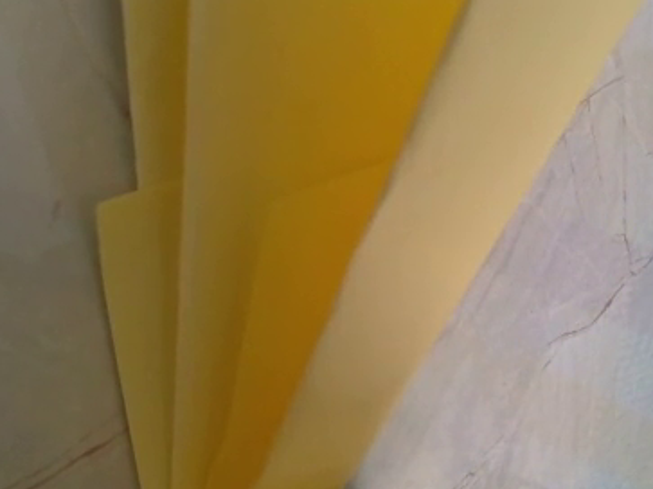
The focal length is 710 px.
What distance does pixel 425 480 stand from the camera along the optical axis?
105 millimetres

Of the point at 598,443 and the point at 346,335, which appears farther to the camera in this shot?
the point at 598,443

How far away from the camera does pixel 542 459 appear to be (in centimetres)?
14.1

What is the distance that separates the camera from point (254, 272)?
0.211 feet

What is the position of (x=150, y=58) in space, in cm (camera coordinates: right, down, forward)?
(-1.2, -1.3, 5.1)

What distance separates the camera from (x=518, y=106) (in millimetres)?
75

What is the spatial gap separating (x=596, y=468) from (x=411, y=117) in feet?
0.45

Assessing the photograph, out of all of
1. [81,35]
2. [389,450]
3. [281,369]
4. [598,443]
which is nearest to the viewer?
[81,35]

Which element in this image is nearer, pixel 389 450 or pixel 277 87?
pixel 277 87

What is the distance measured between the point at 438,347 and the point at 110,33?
0.201ft

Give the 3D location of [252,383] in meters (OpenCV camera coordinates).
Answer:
(-0.007, 0.014, 0.069)

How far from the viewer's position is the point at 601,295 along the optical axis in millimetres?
134

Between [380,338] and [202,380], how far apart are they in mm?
22

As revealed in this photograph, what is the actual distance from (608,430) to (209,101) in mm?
151

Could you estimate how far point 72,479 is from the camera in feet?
0.19

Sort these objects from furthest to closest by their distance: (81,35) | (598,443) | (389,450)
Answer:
(598,443) > (389,450) > (81,35)

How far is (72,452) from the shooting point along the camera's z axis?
57mm

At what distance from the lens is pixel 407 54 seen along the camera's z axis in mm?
68

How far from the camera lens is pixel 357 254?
69mm

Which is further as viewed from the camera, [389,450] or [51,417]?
[389,450]

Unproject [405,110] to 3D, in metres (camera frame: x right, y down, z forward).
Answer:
(0.008, -0.013, 0.071)

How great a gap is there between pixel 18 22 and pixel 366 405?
5.5 centimetres
